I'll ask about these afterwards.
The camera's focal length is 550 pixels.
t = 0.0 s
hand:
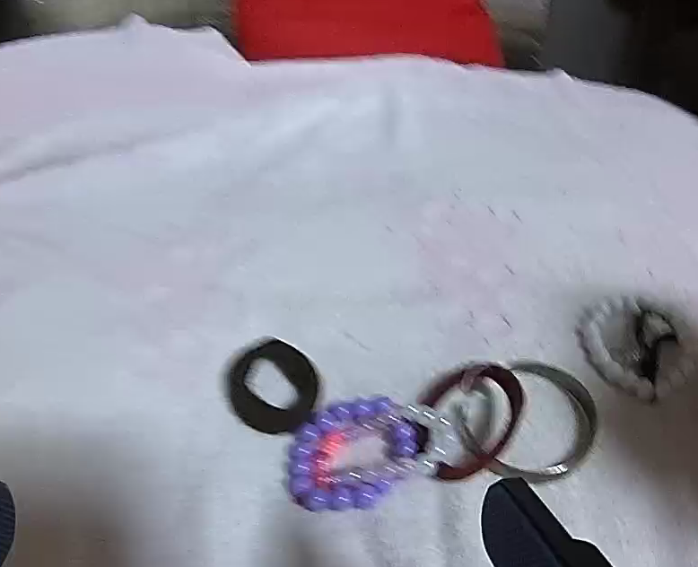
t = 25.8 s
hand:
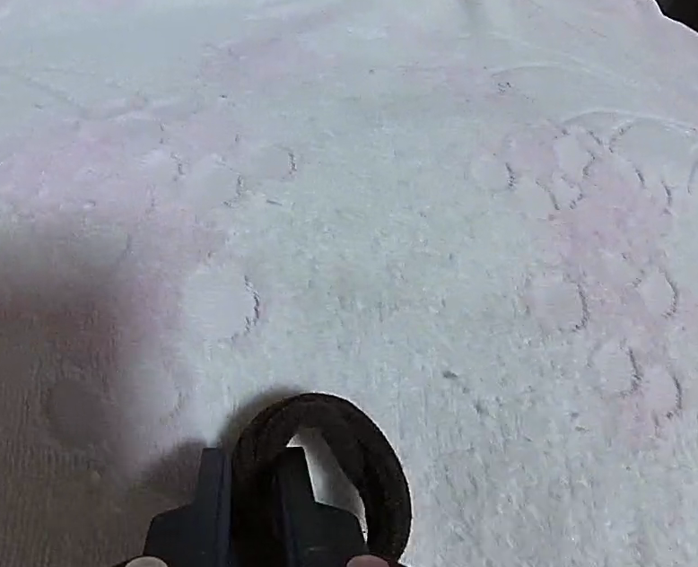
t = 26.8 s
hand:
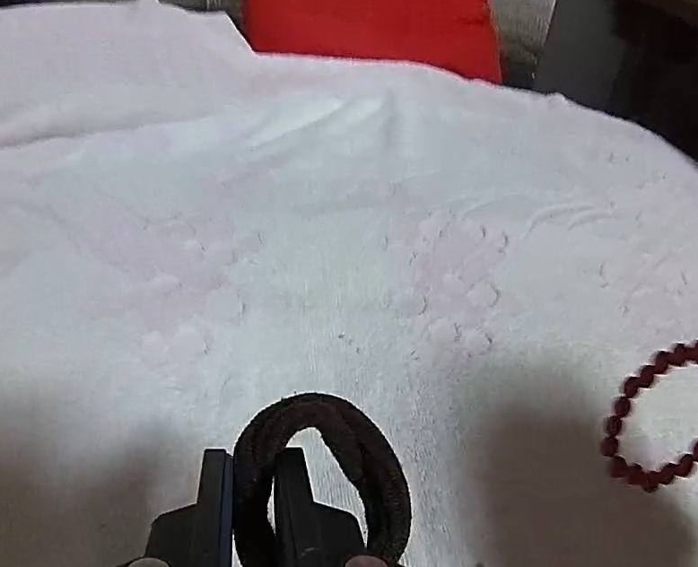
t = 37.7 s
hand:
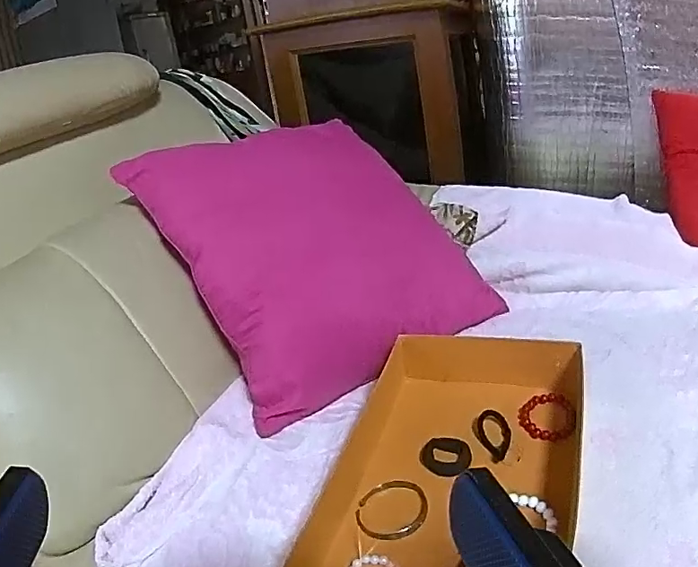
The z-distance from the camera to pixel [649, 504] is 16 in.
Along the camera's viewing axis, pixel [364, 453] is 19 in out.
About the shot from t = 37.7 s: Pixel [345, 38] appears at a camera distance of 43 in.
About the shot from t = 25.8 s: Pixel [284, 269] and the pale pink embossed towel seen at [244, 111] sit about 3 in from each other.
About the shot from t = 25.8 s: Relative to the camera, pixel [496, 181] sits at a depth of 7 in.
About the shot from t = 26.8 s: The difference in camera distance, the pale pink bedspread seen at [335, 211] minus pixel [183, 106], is -4 in.
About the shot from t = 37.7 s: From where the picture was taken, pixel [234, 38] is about 191 in away.
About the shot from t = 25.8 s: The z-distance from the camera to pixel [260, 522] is 4 in.
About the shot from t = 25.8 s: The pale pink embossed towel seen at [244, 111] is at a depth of 7 in.
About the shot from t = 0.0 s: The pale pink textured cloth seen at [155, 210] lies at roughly 14 in from the camera.
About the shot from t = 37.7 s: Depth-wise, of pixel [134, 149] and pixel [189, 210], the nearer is pixel [189, 210].
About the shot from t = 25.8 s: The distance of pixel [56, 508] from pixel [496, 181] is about 7 in.
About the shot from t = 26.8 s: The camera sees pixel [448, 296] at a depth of 13 in.
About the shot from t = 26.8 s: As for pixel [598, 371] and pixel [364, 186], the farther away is pixel [364, 186].
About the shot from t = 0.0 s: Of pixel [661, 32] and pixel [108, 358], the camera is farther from pixel [661, 32].
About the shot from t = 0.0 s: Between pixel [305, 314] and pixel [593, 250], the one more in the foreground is pixel [305, 314].
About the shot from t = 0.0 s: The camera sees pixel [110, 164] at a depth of 17 in.
